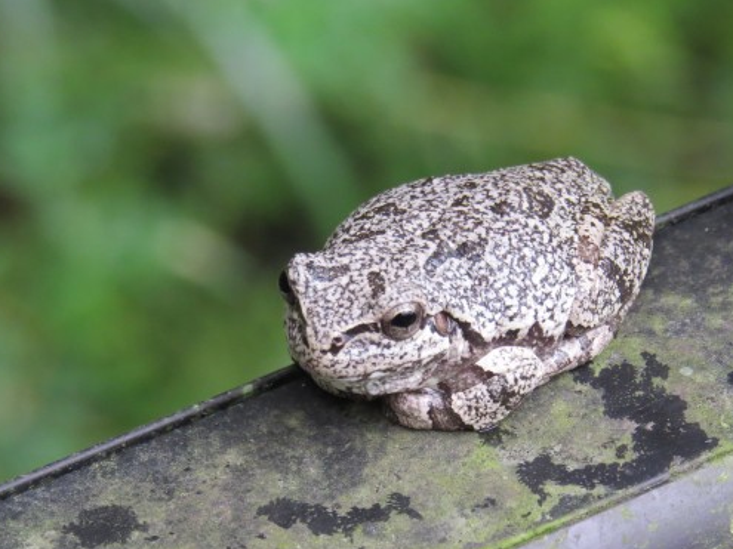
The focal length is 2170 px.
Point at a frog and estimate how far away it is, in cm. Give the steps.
Pixel: (468, 290)
Opposite edges: (290, 349), (652, 228)
Span in pixels = sqrt((652 - 290)^2 + (349 - 228)^2) = 382 px
Physical span ≈ 4.0 cm
Depth = focal length * physical span / span in pixels = 2170 * 4.0 / 382 = 22.7 cm
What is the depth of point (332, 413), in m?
0.223
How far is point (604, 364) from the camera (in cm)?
22.4
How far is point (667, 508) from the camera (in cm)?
20.4
